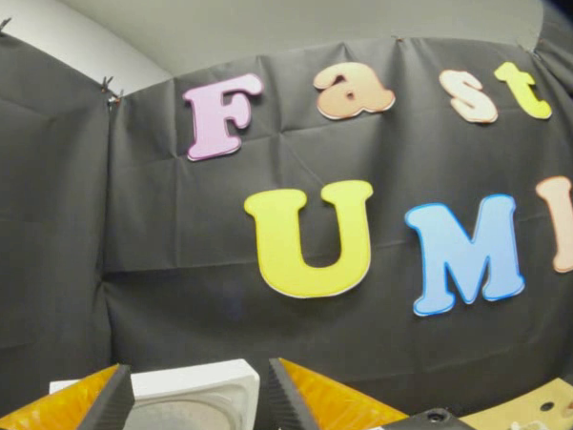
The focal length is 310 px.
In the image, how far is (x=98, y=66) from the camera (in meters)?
1.790

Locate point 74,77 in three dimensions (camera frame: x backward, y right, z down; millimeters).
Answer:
(-906, -804, -676)

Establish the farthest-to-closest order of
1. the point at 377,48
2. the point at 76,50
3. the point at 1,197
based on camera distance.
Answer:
1. the point at 76,50
2. the point at 377,48
3. the point at 1,197

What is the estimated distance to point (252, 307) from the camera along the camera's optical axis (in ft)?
2.591

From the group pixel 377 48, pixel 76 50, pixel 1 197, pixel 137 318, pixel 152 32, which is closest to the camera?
pixel 1 197

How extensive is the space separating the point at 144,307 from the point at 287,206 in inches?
22.29

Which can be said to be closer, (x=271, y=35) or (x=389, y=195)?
(x=389, y=195)

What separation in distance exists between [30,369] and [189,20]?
288.2 centimetres

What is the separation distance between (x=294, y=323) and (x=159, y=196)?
628 mm

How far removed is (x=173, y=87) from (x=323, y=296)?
105.1 cm

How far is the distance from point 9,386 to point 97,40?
8.981 ft

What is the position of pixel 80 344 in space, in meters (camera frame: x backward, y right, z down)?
(-0.723, -0.630, 0.481)

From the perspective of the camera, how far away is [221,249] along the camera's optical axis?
851mm

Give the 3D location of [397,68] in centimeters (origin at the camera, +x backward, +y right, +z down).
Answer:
(-88.6, 41.8, -55.4)

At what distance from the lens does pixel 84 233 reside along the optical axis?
0.867 meters

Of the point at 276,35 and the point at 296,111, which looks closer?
the point at 296,111

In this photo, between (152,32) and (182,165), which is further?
(152,32)

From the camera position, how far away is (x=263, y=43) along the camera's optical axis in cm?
244.3

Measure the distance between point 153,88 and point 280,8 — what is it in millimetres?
1641

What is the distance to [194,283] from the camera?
834 mm

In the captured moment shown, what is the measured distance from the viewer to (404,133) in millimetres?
829

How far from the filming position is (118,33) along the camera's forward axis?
2031mm

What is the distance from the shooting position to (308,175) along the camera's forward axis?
0.865 m
